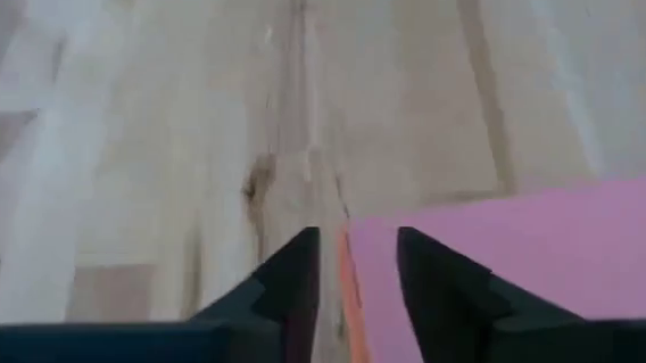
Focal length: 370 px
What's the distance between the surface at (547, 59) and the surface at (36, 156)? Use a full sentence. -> The estimated distance from the surface at (36, 156) to the surface at (547, 59) is 30.4 centimetres.
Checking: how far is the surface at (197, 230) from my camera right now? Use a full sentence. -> From where the picture was taken, the surface at (197, 230) is about 19.1 centimetres away.
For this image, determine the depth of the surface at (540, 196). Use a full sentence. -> In this image, the depth of the surface at (540, 196) is roughly 17.7 centimetres.
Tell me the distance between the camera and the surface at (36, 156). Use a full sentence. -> The distance from the camera to the surface at (36, 156) comes out to 22.3 centimetres.
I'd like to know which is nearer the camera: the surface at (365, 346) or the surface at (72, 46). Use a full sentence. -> Of the surface at (365, 346) and the surface at (72, 46), the shallower in depth is the surface at (365, 346).
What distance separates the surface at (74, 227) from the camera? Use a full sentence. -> The surface at (74, 227) lies at roughly 20.1 centimetres from the camera.
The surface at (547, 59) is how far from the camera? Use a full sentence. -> The surface at (547, 59) appears at a camera distance of 20.5 centimetres.
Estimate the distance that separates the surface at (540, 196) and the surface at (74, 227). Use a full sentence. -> Going straight from the surface at (540, 196) to the surface at (74, 227) covers 24.3 centimetres.
